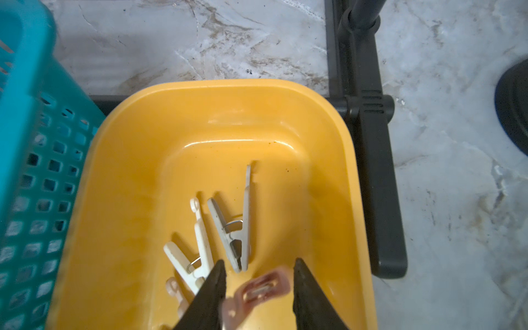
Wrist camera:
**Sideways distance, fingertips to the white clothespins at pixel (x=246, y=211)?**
0.5 inches left

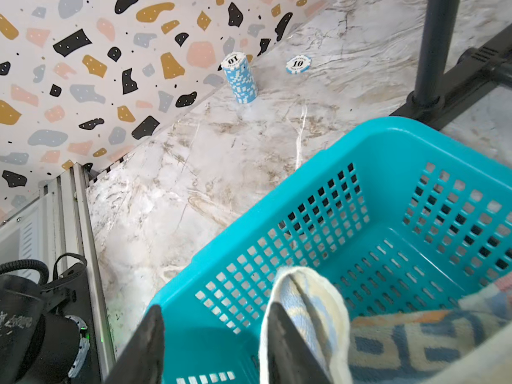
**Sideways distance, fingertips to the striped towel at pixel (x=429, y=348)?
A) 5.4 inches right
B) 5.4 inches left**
A

